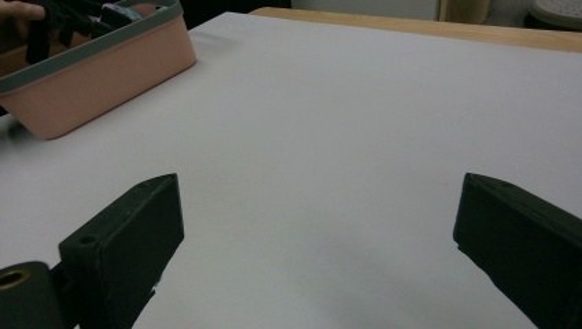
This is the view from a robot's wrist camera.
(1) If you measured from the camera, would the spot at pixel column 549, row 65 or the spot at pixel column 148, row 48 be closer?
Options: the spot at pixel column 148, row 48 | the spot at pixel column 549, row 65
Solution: the spot at pixel column 549, row 65
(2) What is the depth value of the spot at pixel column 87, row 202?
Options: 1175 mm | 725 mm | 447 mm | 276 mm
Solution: 276 mm
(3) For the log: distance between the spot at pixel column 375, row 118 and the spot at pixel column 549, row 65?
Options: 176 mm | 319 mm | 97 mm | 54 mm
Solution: 176 mm
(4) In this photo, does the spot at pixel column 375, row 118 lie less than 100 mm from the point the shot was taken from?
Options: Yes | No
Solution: No
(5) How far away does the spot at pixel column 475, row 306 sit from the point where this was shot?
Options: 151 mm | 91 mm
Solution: 151 mm
